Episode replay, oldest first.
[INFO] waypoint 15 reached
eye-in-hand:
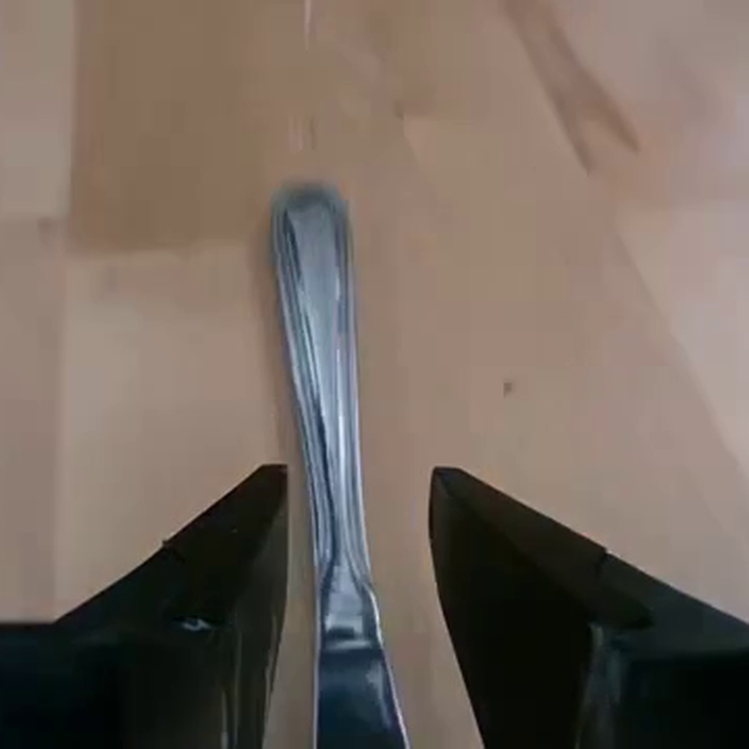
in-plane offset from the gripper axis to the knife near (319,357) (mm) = left by 1, up by 10
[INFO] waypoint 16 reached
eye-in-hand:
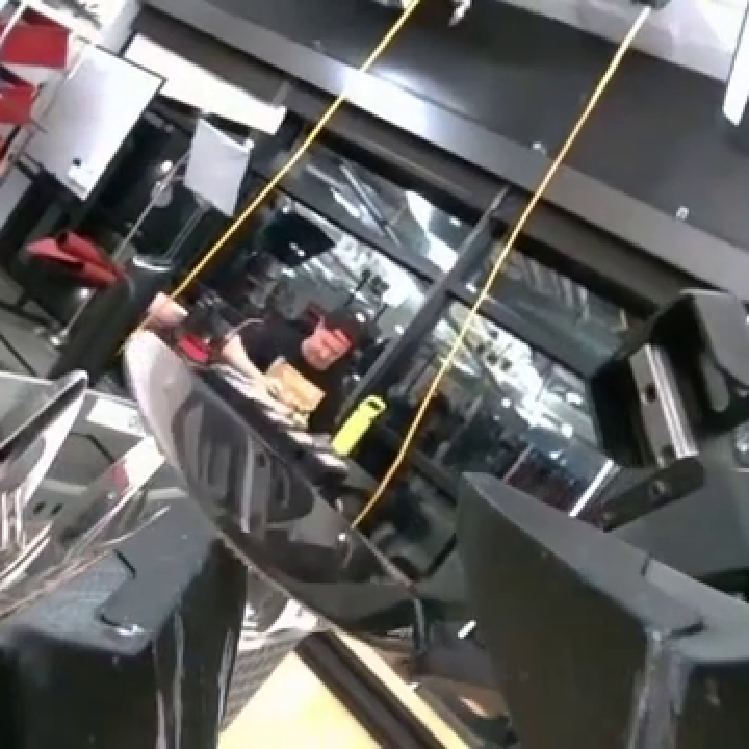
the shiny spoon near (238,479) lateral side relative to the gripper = left
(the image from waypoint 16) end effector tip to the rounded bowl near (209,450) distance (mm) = 30
